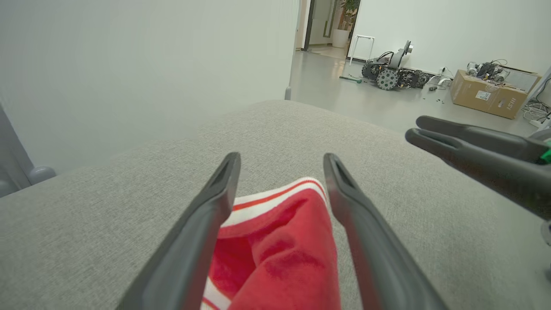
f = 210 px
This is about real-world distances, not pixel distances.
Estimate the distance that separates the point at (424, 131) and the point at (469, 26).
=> It's about 3.575 m.
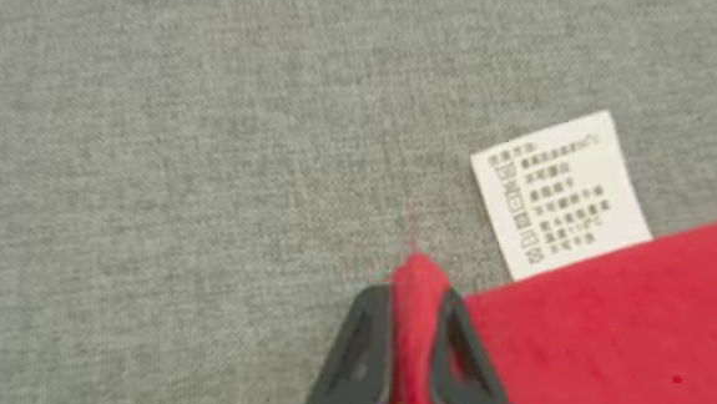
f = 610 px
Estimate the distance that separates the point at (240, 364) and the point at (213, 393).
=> It's about 0.006 m.
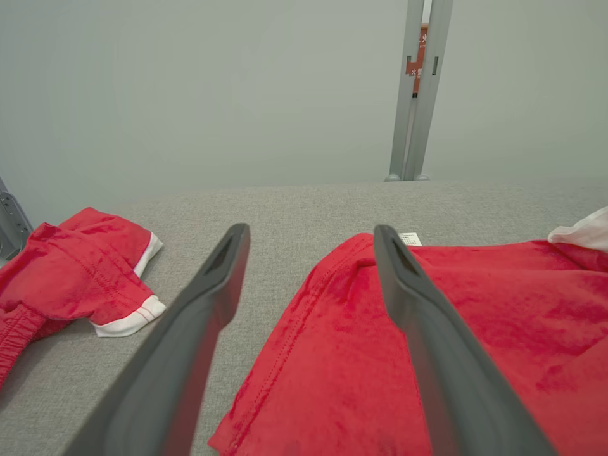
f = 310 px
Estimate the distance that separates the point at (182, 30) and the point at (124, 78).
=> It's about 0.163 m.
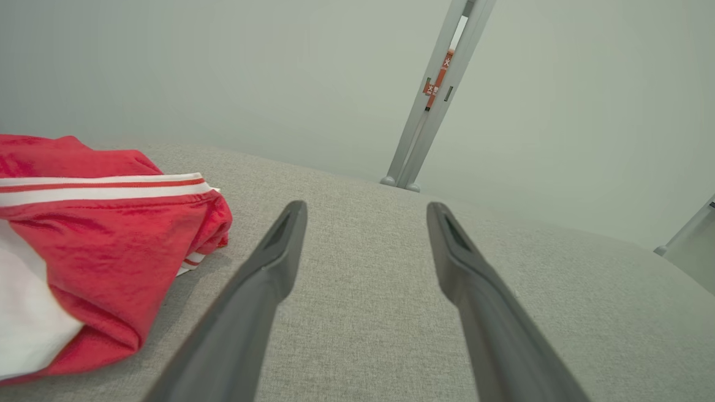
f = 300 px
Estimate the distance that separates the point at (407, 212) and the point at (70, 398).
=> It's about 0.350 m.
